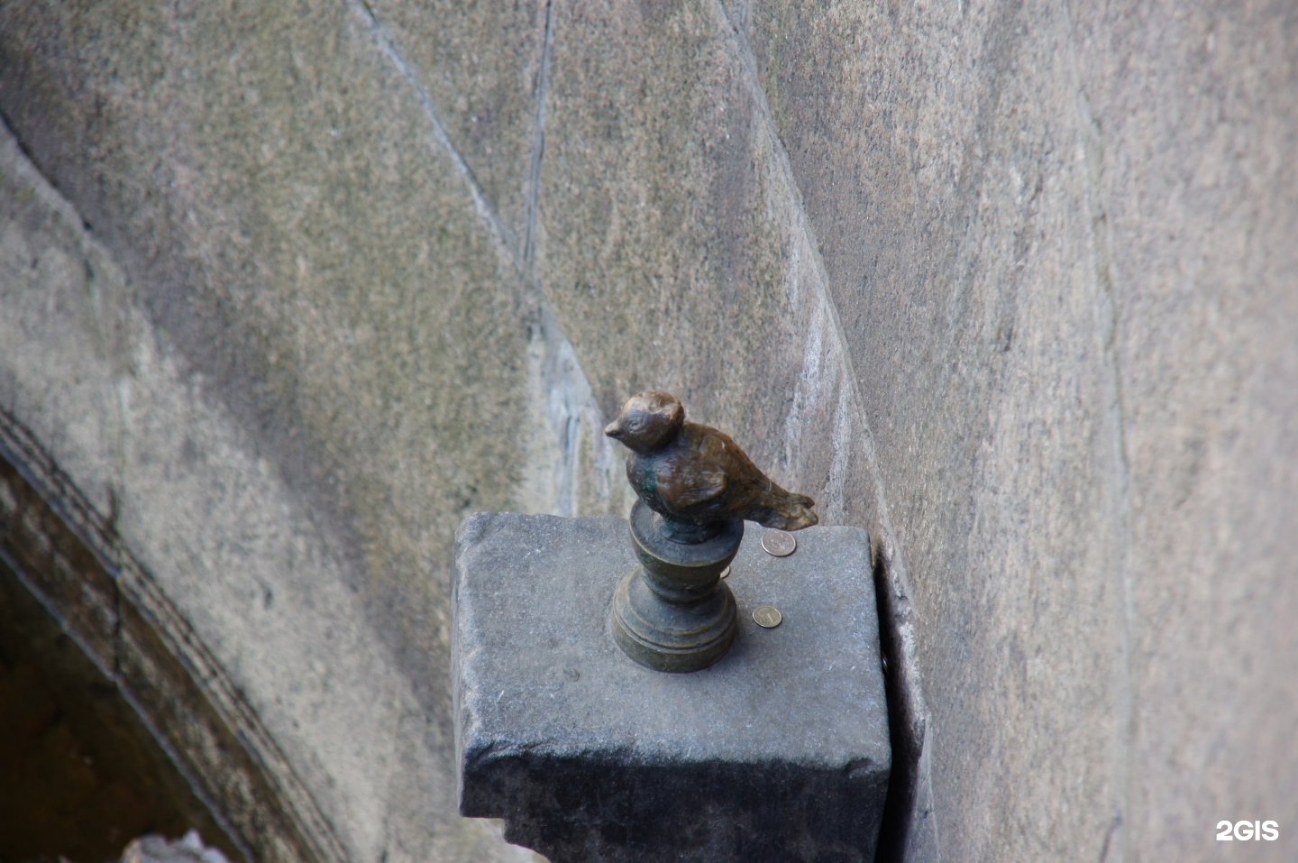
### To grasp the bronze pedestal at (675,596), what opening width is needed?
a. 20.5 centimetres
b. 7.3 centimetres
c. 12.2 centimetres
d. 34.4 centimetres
b

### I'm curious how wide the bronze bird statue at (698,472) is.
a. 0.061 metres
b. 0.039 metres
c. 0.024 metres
a

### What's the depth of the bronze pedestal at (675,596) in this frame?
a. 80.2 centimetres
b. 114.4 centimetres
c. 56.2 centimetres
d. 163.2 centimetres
b

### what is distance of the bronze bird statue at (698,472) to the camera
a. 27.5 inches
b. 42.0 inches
b

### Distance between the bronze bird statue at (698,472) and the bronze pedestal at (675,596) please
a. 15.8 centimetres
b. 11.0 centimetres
b

